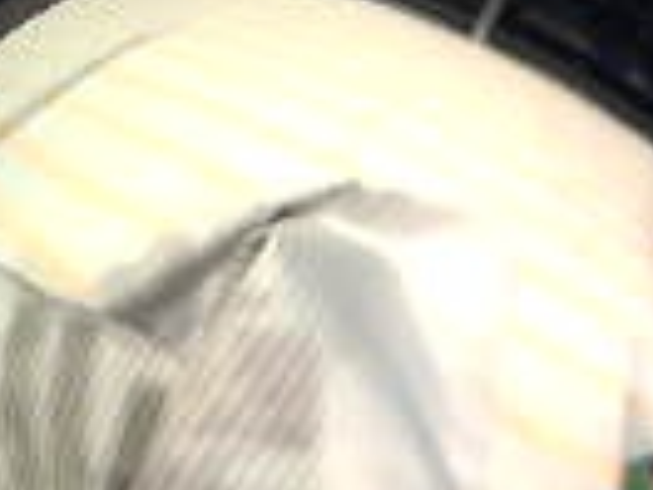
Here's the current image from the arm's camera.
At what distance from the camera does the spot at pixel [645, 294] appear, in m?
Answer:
It's about 0.312 m away.
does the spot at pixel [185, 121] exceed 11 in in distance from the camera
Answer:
yes
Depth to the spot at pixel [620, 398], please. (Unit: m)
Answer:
It's about 0.236 m away.
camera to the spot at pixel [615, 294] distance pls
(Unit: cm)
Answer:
About 30.5 cm.
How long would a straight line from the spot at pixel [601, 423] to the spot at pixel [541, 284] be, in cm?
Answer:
The distance is about 12.3 cm.
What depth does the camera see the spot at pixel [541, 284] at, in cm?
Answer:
Estimated at 29.7 cm.
